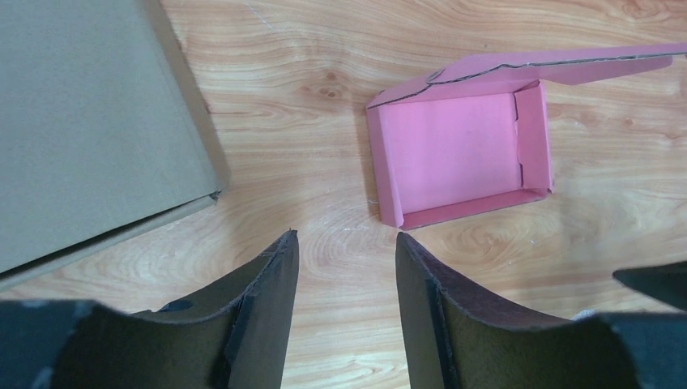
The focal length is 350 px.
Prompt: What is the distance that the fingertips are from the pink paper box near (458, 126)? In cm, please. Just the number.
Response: 14.9

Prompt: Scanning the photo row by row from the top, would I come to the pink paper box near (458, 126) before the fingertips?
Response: yes

